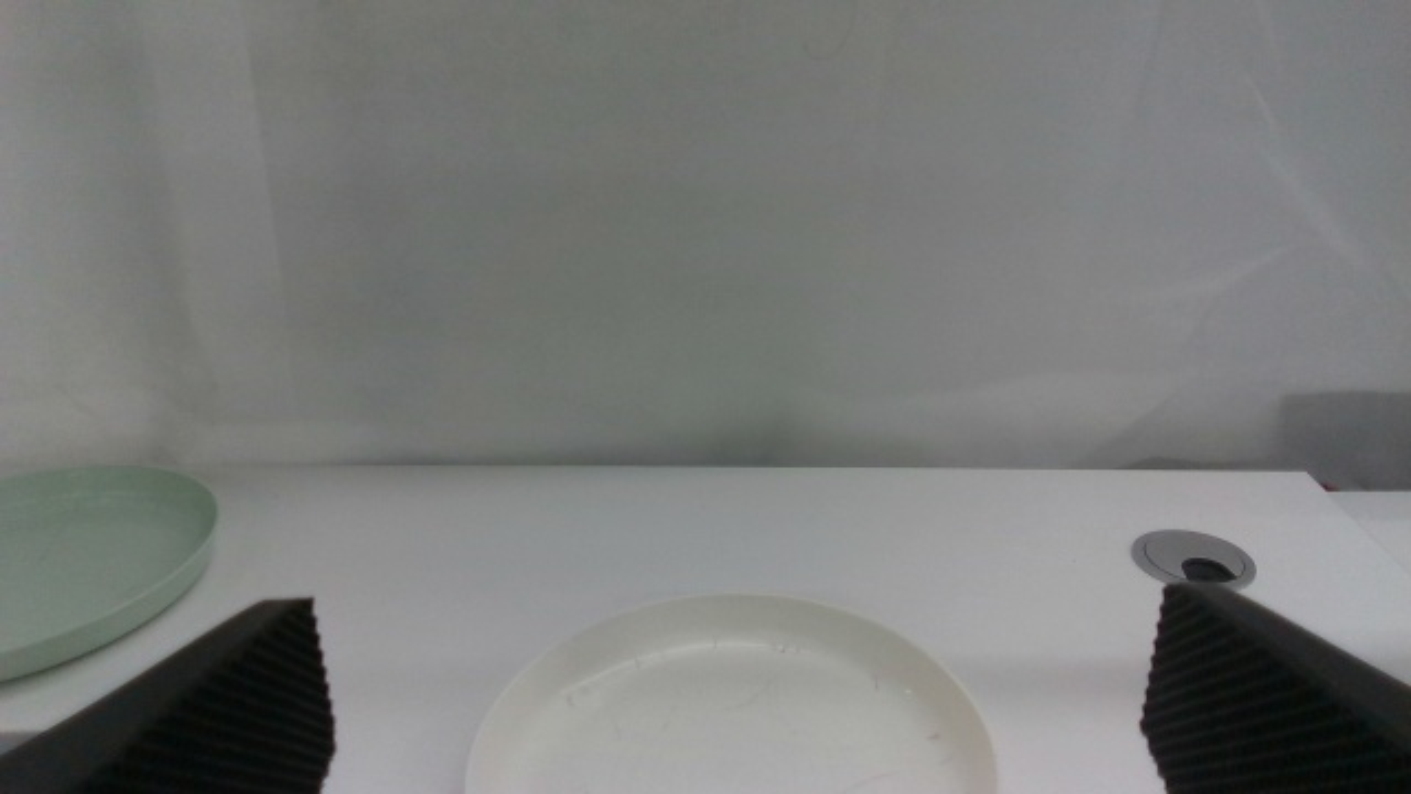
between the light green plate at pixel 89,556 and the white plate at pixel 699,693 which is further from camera The light green plate.
